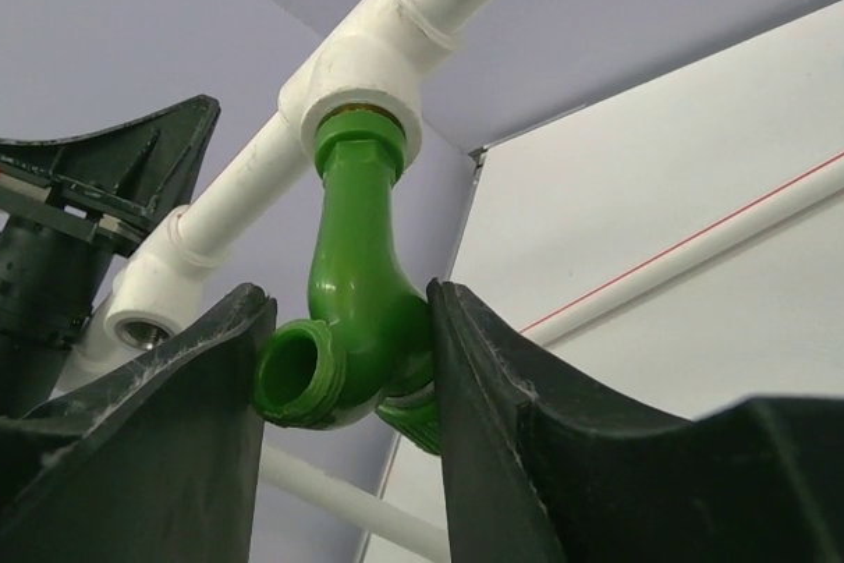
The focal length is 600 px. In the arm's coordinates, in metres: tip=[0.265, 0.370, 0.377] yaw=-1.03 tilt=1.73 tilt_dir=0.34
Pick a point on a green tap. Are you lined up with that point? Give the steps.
Green tap: pixel (344, 361)
Going straight down, the gripper lands at: (352, 299)
Offset right in the image: about 0.008 m
Offset up in the image: about -0.031 m
Image right, in the arm's axes = (cos(yaw), sin(yaw)) = (cos(-1.03), sin(-1.03)) = (0.515, -0.857)
Image up, in the arm's axes = (-sin(yaw), cos(yaw)) = (0.857, 0.515)
Move = offset right * image right + offset up * image up = 0.008 * (0.515, -0.857) + (-0.031) * (0.857, 0.515) = (-0.022, -0.023) m
Goal = tip + move = (0.265, 0.370) + (-0.022, -0.023) = (0.243, 0.347) m
Distance to move = sqrt((-0.022)^2 + (-0.023)^2) = 0.032 m
Lined up (within 0.02 m)? 0.032 >= 0.02, so no
